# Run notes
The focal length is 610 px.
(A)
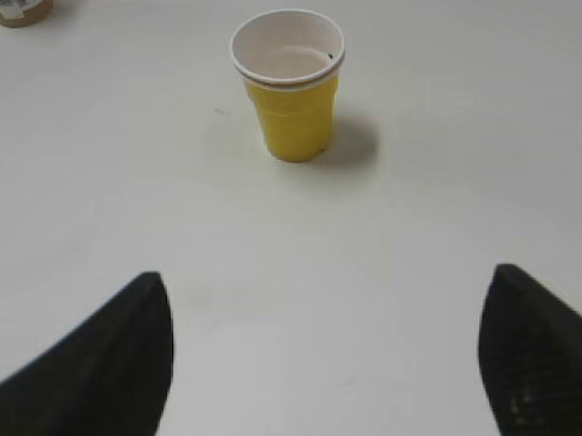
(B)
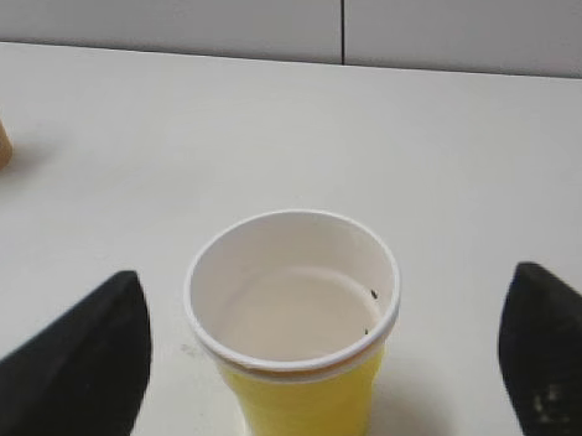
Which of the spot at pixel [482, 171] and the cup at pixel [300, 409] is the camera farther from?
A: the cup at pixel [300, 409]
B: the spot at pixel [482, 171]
B: the spot at pixel [482, 171]

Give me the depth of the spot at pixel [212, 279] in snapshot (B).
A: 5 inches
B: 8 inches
B: 8 inches

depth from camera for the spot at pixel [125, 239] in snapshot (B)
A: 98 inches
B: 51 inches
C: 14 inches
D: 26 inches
C: 14 inches

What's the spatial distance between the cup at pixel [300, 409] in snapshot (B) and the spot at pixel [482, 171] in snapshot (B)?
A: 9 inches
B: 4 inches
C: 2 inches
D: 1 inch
A: 9 inches

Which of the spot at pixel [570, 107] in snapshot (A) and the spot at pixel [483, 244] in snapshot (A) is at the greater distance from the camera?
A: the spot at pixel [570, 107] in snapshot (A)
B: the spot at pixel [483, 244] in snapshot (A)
A: the spot at pixel [570, 107] in snapshot (A)

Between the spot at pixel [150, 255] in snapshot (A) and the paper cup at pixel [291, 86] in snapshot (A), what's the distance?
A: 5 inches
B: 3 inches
A: 5 inches

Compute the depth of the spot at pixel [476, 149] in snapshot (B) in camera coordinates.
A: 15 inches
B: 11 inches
A: 15 inches

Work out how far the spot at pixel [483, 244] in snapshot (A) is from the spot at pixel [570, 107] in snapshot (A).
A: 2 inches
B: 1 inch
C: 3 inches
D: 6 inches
D: 6 inches

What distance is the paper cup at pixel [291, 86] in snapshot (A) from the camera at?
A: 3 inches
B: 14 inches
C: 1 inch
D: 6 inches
B: 14 inches

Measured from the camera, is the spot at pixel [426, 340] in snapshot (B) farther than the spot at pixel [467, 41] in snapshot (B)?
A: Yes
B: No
B: No

